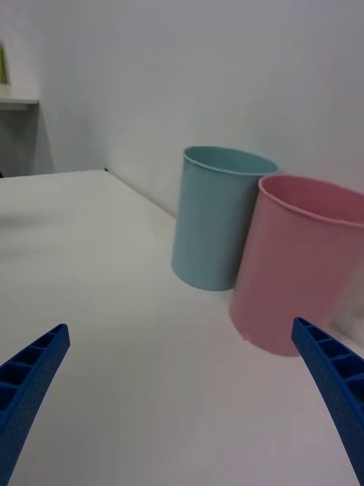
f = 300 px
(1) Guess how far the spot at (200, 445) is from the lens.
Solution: The depth is 31.1 cm.
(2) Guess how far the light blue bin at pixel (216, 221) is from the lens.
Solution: The depth is 47.6 cm.
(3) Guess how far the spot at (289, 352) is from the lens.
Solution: The depth is 42.8 cm.
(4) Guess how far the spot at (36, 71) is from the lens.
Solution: The depth is 128.2 cm.
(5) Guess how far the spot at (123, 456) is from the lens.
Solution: The depth is 29.4 cm.
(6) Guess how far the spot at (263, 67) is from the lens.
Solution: The depth is 49.5 cm.
